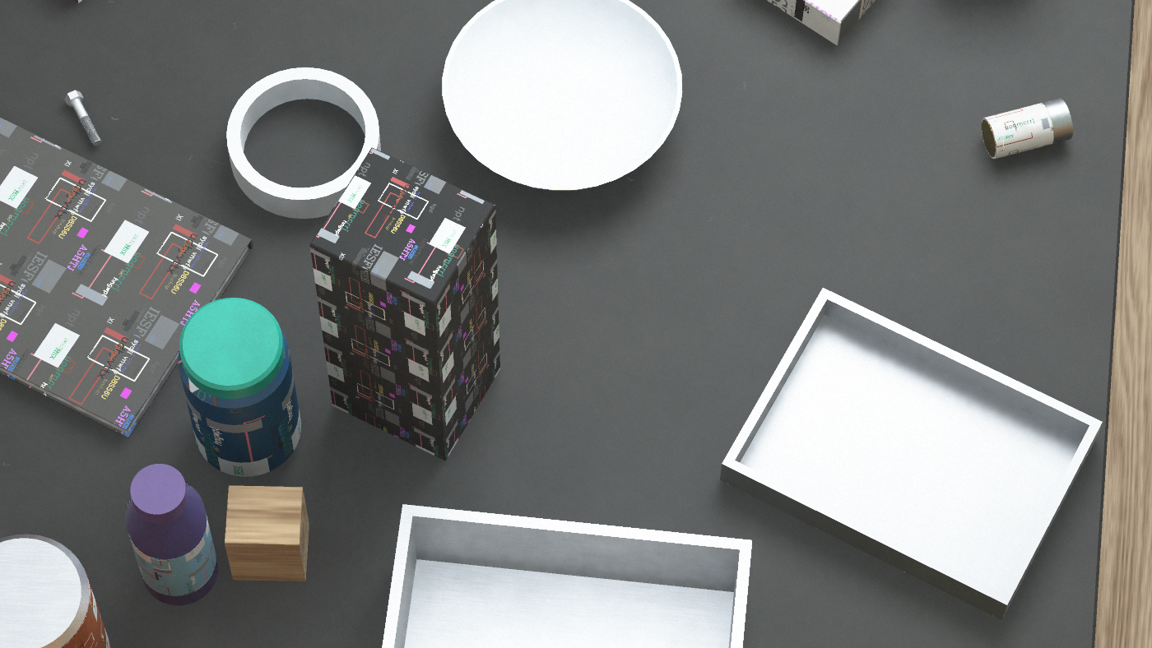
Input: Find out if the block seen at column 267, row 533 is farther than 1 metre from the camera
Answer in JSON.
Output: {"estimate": true}
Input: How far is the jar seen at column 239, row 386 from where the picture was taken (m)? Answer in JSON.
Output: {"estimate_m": 1.77}
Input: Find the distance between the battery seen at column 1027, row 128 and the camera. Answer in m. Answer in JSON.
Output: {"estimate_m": 1.96}
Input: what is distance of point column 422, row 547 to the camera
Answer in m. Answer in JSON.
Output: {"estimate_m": 1.84}
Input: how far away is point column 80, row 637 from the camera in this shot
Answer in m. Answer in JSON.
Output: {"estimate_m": 1.73}
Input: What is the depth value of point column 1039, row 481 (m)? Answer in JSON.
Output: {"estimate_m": 1.88}
